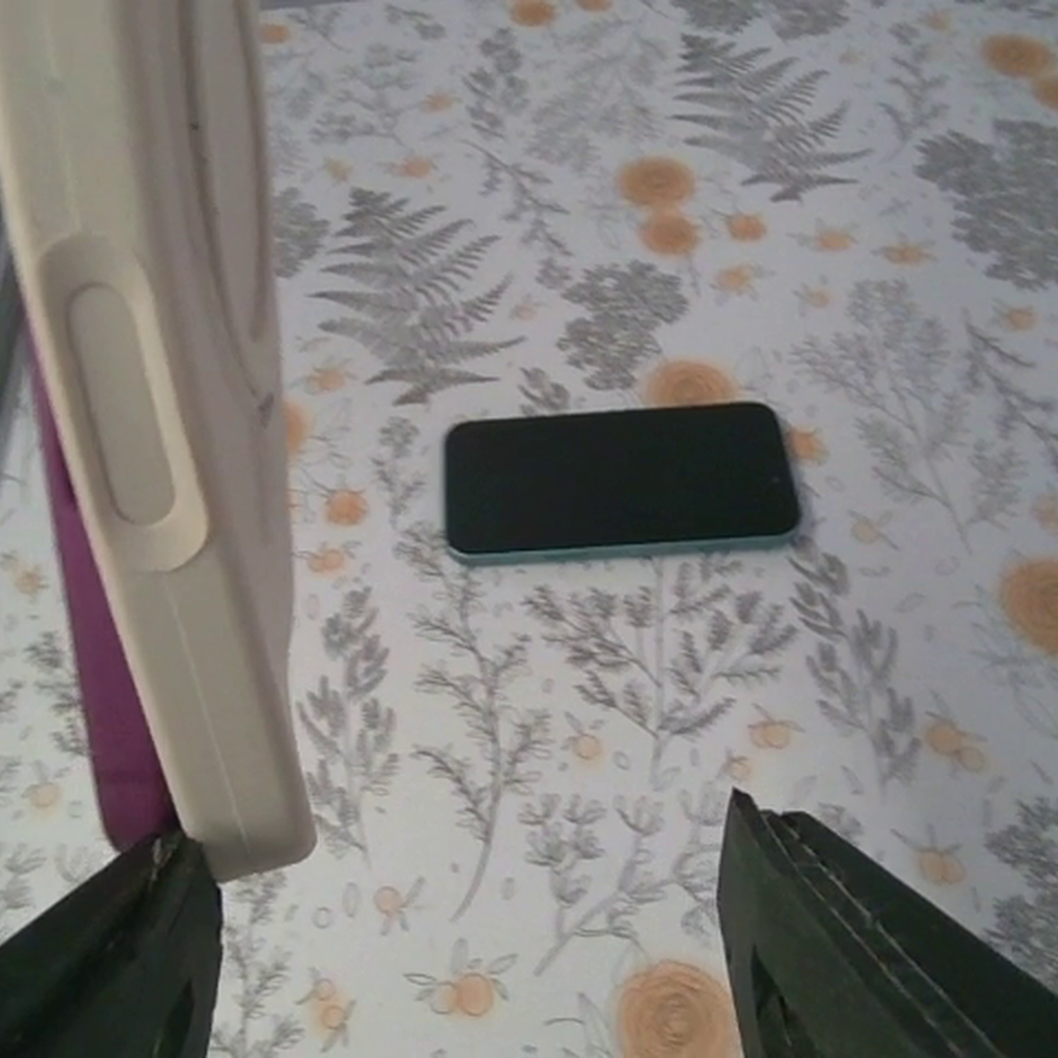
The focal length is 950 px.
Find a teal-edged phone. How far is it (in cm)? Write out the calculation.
Position in the image: (631, 483)
Edge pixels: (444, 495), (792, 473)
Size in the image = sqrt((792 - 444)^2 + (495 - 473)^2) = 349 px
Physical size: about 14.6 cm
Depth = focal length * physical size / size in the image = 950 * 14.6 / 349 = 39.7 cm
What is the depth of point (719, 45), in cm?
56.5
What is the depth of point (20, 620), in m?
0.393
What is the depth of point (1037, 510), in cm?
39.0
